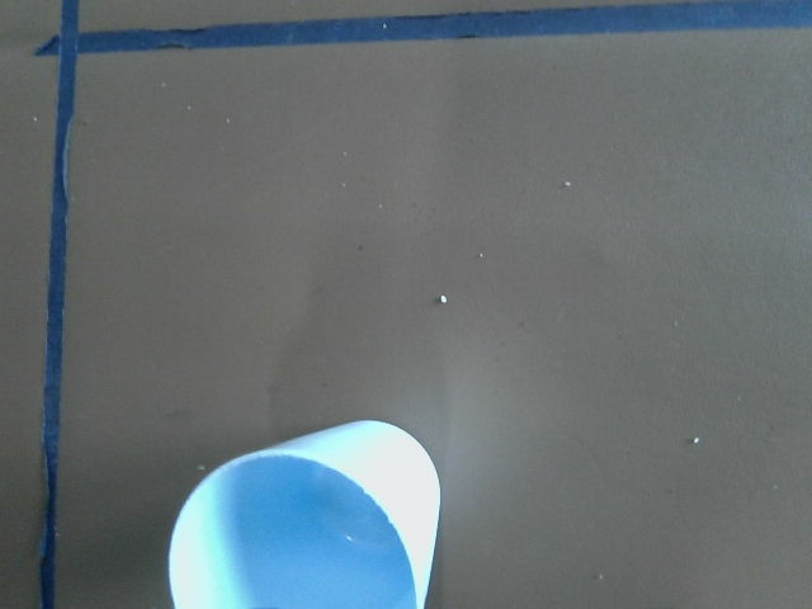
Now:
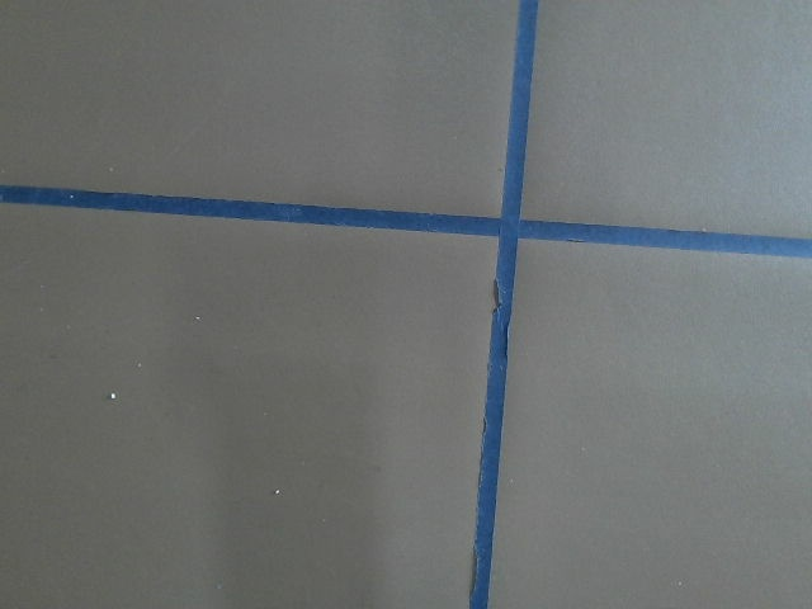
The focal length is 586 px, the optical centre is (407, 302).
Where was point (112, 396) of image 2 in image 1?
[442, 300]
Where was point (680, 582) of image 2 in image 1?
out of view
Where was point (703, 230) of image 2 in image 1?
out of view
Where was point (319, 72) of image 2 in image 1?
out of view
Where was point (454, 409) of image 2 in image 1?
out of view
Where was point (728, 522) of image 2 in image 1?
out of view
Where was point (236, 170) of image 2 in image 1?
out of view
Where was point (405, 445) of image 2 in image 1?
out of view
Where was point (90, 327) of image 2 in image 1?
[411, 206]
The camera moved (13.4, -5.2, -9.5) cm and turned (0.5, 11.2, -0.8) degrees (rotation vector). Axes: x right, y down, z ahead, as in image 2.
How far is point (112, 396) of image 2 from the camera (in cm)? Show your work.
In image 1: (442, 300)
Lens distortion: small
Corrected for the turn = (442, 300) rotated by (-0.5, -11.2, 0.8) degrees = (327, 305)
Parallax in x = 327 - 112 = 215 px
Pixels from centre = 327 - 407 = -80 px
Depth = (focal length * move right - pixels from centre * move ahead) / parallax = (586 * 13.4 - (-80) * (-9.5)) / 215 = (7852.4 - 760) / 215 = 7092.4 / 215 = 33.0 cm
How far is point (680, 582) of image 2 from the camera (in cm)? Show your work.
In image 1: out of view, so can't triangulate
Depth ≈ 32.4 cm
